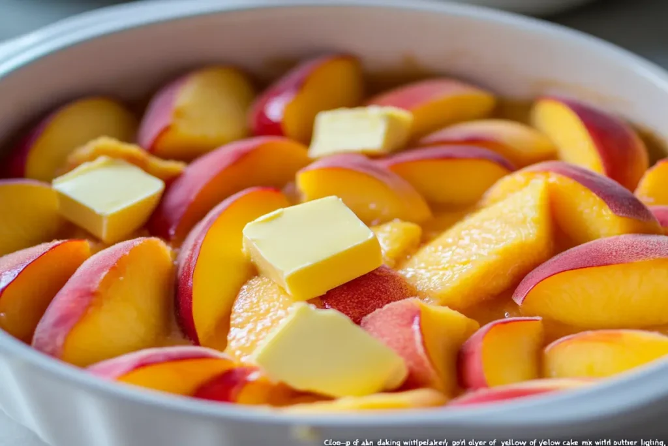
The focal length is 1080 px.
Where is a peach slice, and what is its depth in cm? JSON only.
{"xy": [582, 202], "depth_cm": 34.5}
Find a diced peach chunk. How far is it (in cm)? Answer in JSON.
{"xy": [210, 259], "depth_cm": 33.1}
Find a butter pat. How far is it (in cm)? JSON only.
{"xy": [329, 354], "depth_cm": 28.9}
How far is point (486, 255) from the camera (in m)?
0.332
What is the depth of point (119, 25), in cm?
42.0
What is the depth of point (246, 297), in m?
0.326
